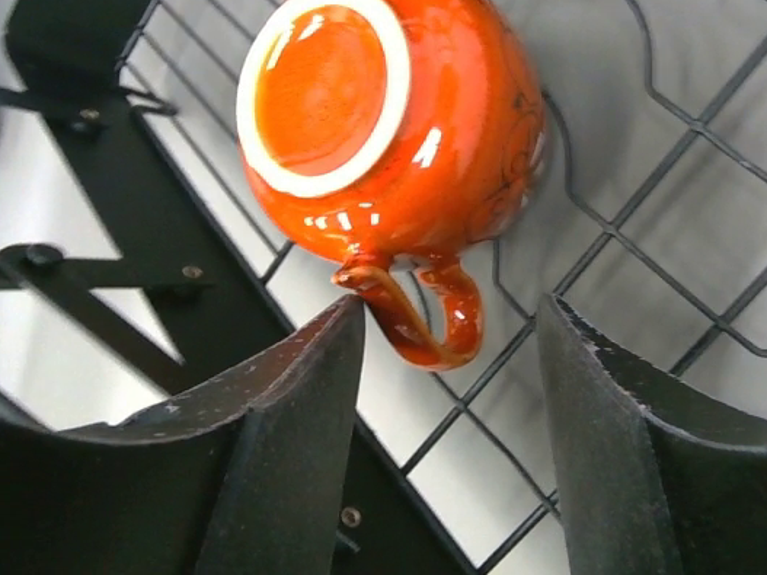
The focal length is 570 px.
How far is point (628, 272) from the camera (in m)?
0.173
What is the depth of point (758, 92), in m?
0.163
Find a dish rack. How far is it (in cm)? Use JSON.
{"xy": [718, 28], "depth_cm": 16.8}
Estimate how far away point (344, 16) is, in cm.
12.8
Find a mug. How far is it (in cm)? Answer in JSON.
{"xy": [387, 105], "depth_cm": 12.2}
